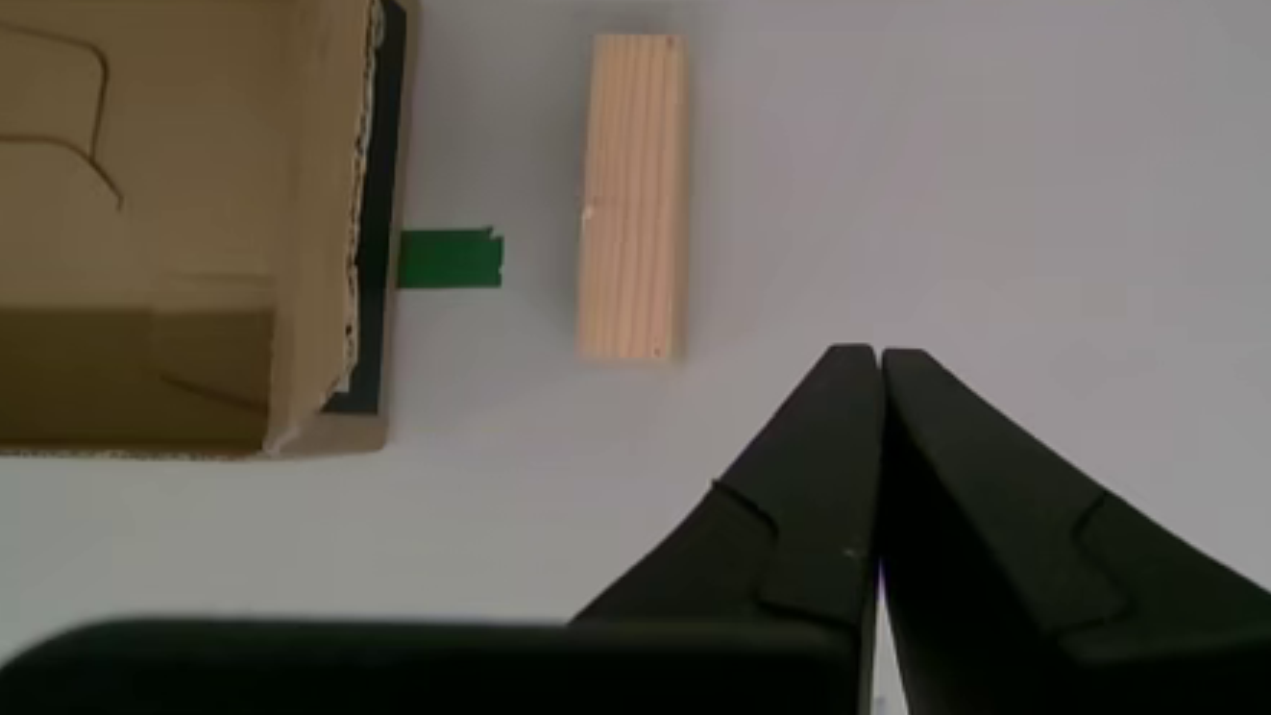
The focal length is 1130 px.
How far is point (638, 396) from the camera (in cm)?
46.5
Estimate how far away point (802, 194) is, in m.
0.482
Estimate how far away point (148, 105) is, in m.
0.482
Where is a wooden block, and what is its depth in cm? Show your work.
Location: (632, 240)
Opposite edges: (634, 36), (634, 361)
Span in the image = 361 - 36 = 325 px
Real span ≈ 12.4 cm
Distance = focal length × real span / span in the image = 1130 × 12.4 / 325 = 43.1 cm
